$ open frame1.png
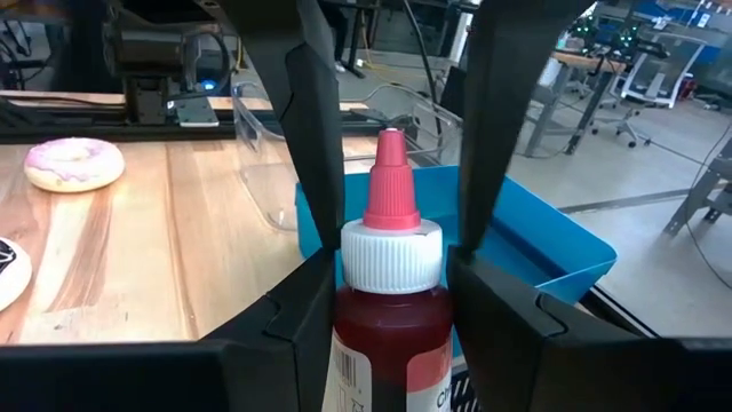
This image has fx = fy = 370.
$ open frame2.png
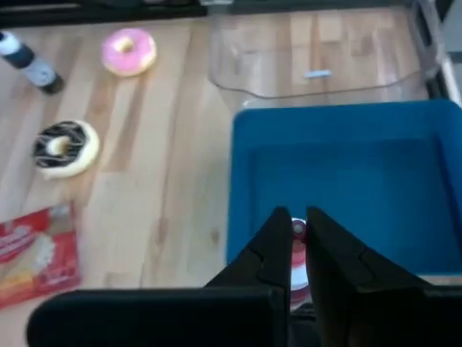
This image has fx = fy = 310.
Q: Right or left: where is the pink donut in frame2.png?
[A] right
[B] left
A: B
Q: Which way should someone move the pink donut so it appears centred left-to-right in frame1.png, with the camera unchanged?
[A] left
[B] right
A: B
